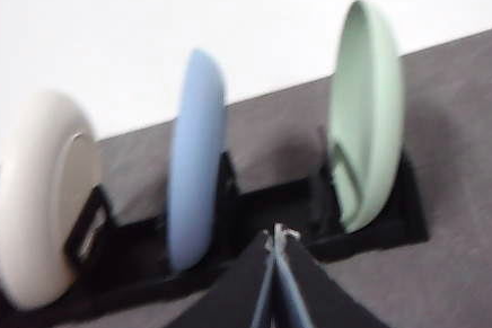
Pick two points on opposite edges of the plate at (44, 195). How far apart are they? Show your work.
Real size ≈ 17.7 cm
Opposite edges: (16, 306), (68, 96)
Size in the image = √((68 - 16)² + (306 - 96)²) = 216 px
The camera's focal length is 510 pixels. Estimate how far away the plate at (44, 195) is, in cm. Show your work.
Depth = focal length × real size / size in the image = 510 × 17.7 / 216 = 41.8 cm
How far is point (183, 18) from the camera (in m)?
0.74
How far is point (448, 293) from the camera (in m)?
0.38
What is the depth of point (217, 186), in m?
0.42
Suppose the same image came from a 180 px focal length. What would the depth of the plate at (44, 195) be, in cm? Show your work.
Depth = focal length × real size / size in the image = 180 × 17.7 / 216 = 14.8 cm
